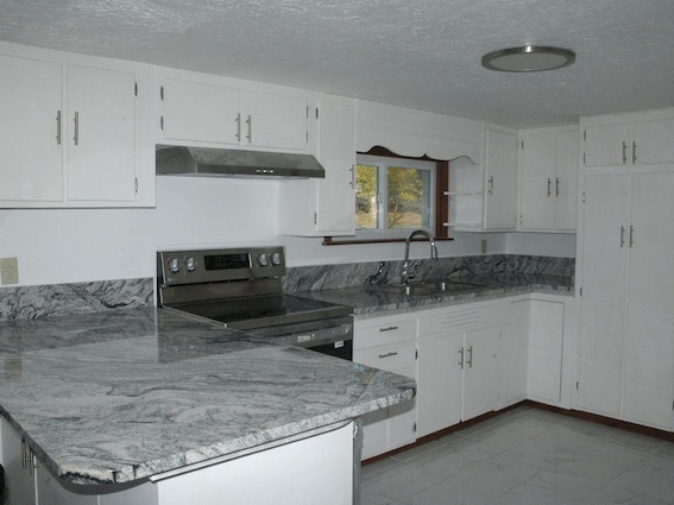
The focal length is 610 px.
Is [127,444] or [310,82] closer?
[127,444]

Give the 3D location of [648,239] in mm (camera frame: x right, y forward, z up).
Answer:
(1982, 3840, 83)

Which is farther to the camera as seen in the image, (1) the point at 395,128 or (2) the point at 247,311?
(1) the point at 395,128

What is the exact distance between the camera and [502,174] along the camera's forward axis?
459cm

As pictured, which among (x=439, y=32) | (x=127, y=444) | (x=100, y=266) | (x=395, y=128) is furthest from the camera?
(x=395, y=128)

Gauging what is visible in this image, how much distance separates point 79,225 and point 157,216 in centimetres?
40

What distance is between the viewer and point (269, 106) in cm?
320

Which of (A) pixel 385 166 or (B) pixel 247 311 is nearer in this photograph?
(B) pixel 247 311

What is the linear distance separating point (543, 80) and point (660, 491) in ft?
7.22

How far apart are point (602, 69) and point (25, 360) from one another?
2665 mm

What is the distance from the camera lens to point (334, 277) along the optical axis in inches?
155

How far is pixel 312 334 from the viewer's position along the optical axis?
120 inches

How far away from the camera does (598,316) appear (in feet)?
13.4

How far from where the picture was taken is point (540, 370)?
4.39 m

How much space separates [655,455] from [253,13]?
3.33m

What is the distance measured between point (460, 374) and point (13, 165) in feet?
9.11

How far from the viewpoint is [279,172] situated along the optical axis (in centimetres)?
305

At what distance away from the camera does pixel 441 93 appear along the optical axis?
3.37 m

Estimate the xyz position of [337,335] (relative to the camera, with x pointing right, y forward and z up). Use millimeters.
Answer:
(0, 3145, -432)

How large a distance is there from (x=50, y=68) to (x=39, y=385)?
1432 millimetres

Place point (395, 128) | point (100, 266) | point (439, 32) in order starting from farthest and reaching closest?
point (395, 128)
point (100, 266)
point (439, 32)

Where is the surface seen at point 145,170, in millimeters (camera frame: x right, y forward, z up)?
(-893, 2838, 383)

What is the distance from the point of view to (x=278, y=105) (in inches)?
128
